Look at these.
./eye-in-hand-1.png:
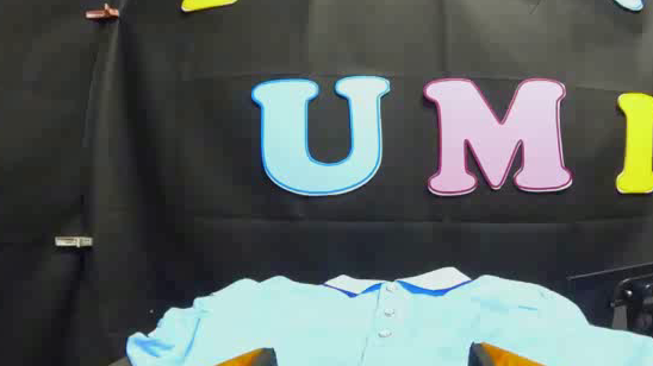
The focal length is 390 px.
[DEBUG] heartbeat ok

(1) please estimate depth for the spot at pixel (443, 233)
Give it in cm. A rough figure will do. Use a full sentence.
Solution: Relative to the camera, the spot at pixel (443, 233) sits at a depth of 88 cm.
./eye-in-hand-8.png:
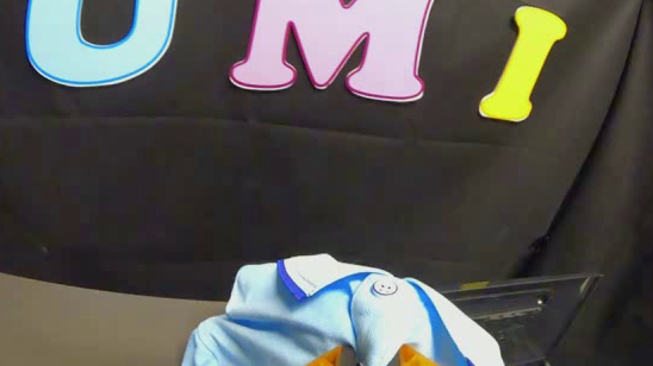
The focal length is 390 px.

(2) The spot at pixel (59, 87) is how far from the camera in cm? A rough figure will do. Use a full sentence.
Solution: The picture puts the spot at pixel (59, 87) at a depth of 60 cm.
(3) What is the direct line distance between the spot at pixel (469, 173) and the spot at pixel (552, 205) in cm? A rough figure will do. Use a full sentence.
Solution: The distance separating the spot at pixel (469, 173) and the spot at pixel (552, 205) is roughly 32 cm.
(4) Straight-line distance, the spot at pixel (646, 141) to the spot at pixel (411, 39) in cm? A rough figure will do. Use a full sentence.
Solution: Taking depth into account, the spot at pixel (646, 141) and the spot at pixel (411, 39) are 66 cm apart.
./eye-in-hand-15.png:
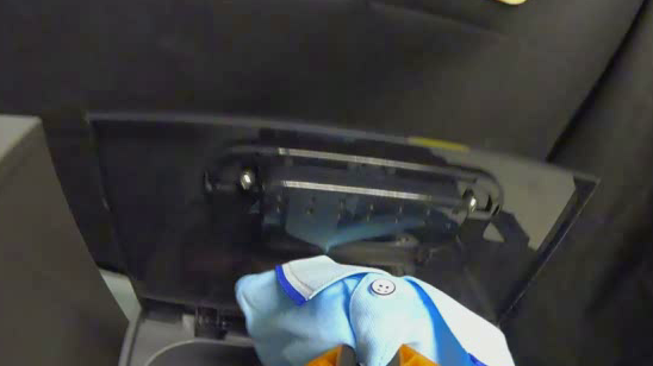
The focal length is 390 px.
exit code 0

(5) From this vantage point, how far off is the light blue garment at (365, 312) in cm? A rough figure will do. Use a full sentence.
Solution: Relative to the camera, the light blue garment at (365, 312) sits at a depth of 15 cm.
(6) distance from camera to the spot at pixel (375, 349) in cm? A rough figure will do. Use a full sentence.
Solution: The distance between the camera and the spot at pixel (375, 349) comes out to 13 cm.
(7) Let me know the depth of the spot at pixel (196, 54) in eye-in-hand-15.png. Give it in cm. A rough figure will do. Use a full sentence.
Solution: The camera sees the spot at pixel (196, 54) in eye-in-hand-15.png at a depth of 62 cm.
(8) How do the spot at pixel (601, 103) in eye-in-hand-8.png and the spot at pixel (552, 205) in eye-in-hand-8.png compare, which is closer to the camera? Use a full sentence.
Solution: Between the spot at pixel (601, 103) in eye-in-hand-8.png and the spot at pixel (552, 205) in eye-in-hand-8.png, the one that comes first in depth is the spot at pixel (601, 103) in eye-in-hand-8.png.
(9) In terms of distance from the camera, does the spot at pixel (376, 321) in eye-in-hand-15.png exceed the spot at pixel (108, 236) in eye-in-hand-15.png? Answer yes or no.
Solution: No.
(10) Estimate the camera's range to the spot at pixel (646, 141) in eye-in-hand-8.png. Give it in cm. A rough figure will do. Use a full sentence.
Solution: Along the camera's viewing axis, the spot at pixel (646, 141) in eye-in-hand-8.png is 73 cm out.
